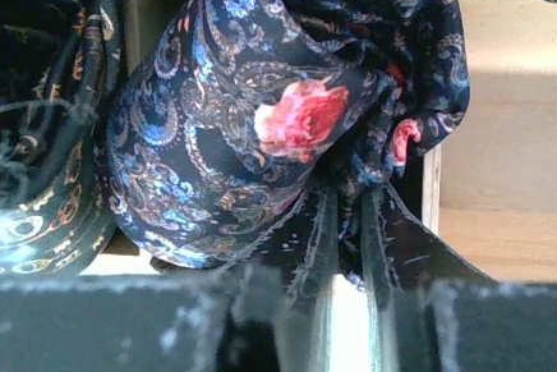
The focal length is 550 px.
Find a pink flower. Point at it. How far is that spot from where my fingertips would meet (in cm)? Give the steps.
Where the fingertips would meet: pixel (349, 180), depth ≈ 14.9 cm
Pink flower: pixel (293, 123), depth ≈ 9.9 cm
Ahead = object depth - fingertip depth = 9.9 - 14.9 = -5.0 cm
Right of the fingertips ≈ -1.0 cm
Down from the fingertips ≈ -1.6 cm
Distance = √(ahead² + right² + down²) = √((-5.0)² + (-1.0)² + (-1.6)²) = 5.3 cm
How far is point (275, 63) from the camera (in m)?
0.093
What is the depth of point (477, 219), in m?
0.186
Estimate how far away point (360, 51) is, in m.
0.111
